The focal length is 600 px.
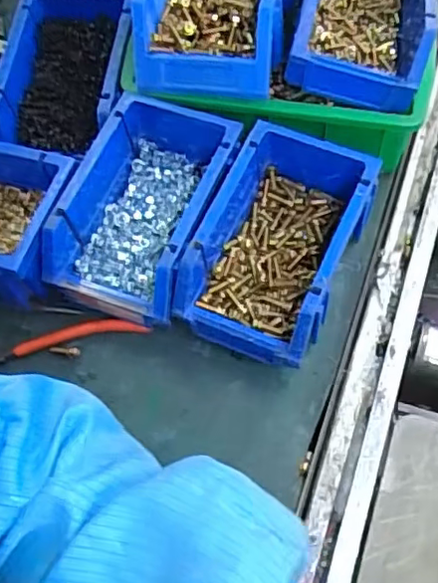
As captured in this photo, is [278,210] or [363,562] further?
[278,210]

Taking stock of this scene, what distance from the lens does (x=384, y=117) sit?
449mm

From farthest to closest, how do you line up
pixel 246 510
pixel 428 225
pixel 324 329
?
1. pixel 428 225
2. pixel 324 329
3. pixel 246 510

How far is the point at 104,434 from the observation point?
340mm

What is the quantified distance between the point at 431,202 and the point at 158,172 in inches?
9.40

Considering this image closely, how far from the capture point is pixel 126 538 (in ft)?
0.913

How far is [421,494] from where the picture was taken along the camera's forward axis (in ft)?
1.358

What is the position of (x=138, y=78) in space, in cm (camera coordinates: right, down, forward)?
(-6.0, -16.6, 47.9)

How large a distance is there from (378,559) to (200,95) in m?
0.363

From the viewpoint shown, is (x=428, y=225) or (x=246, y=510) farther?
(x=428, y=225)

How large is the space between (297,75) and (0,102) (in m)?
0.235

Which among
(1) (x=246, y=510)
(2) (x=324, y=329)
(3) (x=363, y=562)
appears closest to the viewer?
(1) (x=246, y=510)

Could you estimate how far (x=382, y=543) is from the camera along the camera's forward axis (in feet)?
1.327

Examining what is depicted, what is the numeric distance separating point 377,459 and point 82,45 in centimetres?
42.7

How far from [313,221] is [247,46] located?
0.141 meters

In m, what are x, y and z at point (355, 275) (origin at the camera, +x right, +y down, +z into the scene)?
(0.111, -0.013, 0.476)

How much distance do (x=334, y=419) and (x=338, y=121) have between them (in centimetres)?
22.7

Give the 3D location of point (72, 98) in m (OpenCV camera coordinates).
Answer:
(-0.124, -0.165, 0.533)

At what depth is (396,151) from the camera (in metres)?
0.504

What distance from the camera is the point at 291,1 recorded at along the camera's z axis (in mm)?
527

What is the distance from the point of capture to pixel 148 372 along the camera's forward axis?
456 mm

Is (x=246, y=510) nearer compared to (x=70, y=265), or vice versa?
(x=246, y=510)

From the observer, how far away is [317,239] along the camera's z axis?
0.469 metres
